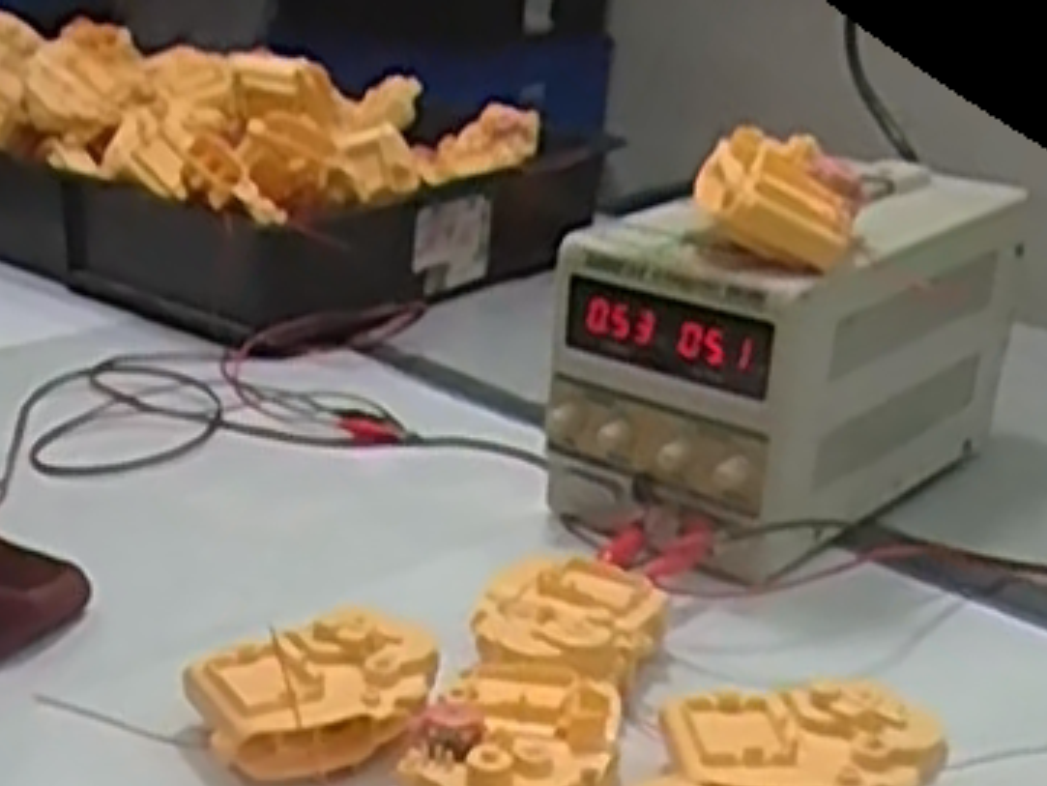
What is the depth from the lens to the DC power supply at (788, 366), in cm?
85.2
